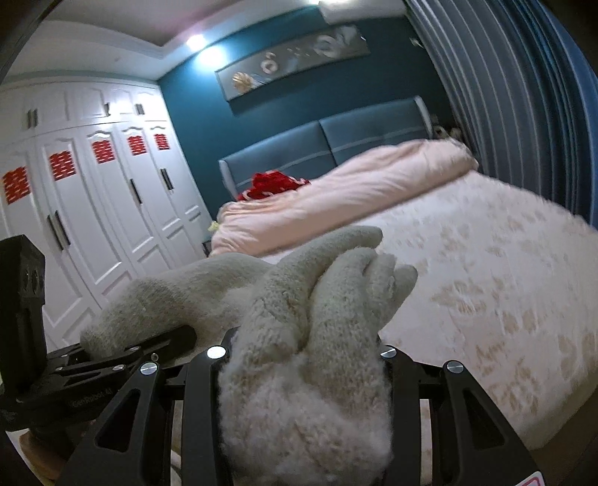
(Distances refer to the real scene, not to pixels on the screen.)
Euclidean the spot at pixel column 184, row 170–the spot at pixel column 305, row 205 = 158 cm
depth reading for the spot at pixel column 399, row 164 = 126 cm
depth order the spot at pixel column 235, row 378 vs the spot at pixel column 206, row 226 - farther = the spot at pixel column 206, row 226
